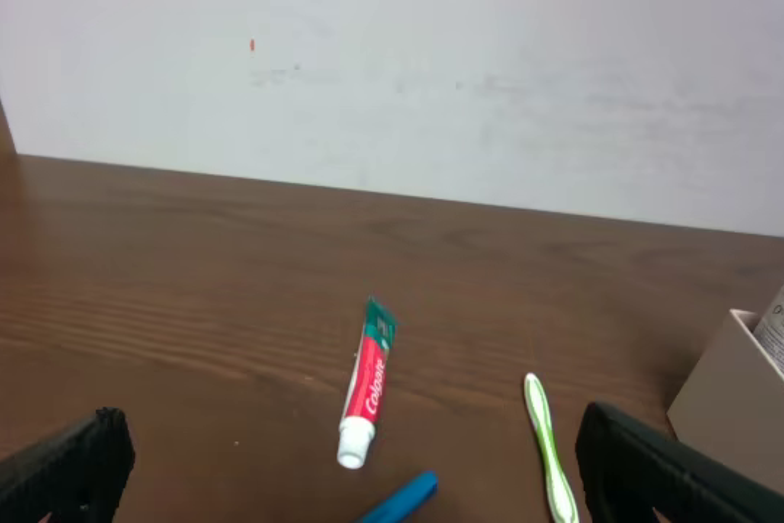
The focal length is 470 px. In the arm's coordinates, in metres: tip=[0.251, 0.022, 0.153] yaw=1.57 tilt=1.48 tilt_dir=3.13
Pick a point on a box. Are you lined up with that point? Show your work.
Box: pixel (738, 408)
Spot straight below the gripper: below the image
Gap right in the image ≈ 0.221 m
Gap up in the image ≈ 0.110 m
Image right, in the arm's axes = (cos(yaw), sin(yaw)) = (cos(1.57), sin(1.57)) = (0.001, 1.000)
Image up, in the arm's axes = (-sin(yaw), cos(yaw)) = (-1.000, 0.001)
Move = gap right × image right + gap up × image up = 0.221 × (0.001, 1.000) + 0.110 × (-1.000, 0.001) = (-0.110, 0.221) m
Target = tip + move = (0.251, 0.022) + (-0.110, 0.221) = (0.141, 0.243) m
Distance to move = √((-0.110)² + 0.221²) = 0.247 m
Lined up (within 0.02 m)? 0.247 ≥ 0.02, so no
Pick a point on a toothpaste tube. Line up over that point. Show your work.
Toothpaste tube: pixel (366, 384)
Spot straight below the gripper: below the image
Gap right in the image ≈ 0.027 m
Gap up in the image ≈ 0.157 m
Image right, in the arm's axes = (cos(yaw), sin(yaw)) = (cos(1.57), sin(1.57)) = (0.001, 1.000)
Image up, in the arm's axes = (-sin(yaw), cos(yaw)) = (-1.000, 0.001)
Move = gap right × image right + gap up × image up = 0.027 × (0.001, 1.000) + 0.157 × (-1.000, 0.001) = (-0.157, 0.027) m
Target = tip + move = (0.251, 0.022) + (-0.157, 0.027) = (0.094, 0.049) m
Distance to move = √((-0.157)² + 0.027²) = 0.159 m
Lined up to begin with (within 0.02 m)? 0.159 ≥ 0.02, so no
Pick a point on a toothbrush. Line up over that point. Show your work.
Toothbrush: pixel (532, 397)
Spot straight below the gripper: below the image
Gap right in the image ≈ 0.141 m
Gap up in the image ≈ 0.162 m
Image right, in the arm's axes = (cos(yaw), sin(yaw)) = (cos(1.57), sin(1.57)) = (0.001, 1.000)
Image up, in the arm's axes = (-sin(yaw), cos(yaw)) = (-1.000, 0.001)
Move = gap right × image right + gap up × image up = 0.141 × (0.001, 1.000) + 0.162 × (-1.000, 0.001) = (-0.162, 0.141) m
Target = tip + move = (0.251, 0.022) + (-0.162, 0.141) = (0.089, 0.163) m
Distance to move = √((-0.162)² + 0.141²) = 0.215 m
Lined up to begin with (within 0.02 m)? 0.215 ≥ 0.02, so no
